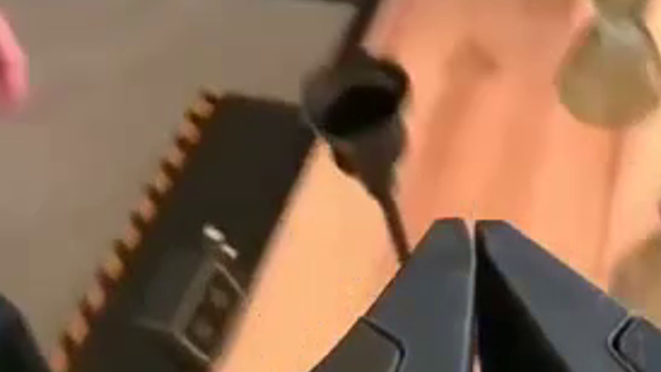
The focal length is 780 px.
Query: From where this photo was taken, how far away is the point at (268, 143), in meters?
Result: 1.579 meters
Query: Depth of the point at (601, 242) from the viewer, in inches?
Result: 16.8 inches
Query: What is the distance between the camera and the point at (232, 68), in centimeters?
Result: 174.6 centimeters
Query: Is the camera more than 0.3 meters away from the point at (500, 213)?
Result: yes
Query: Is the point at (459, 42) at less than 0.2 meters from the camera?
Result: no
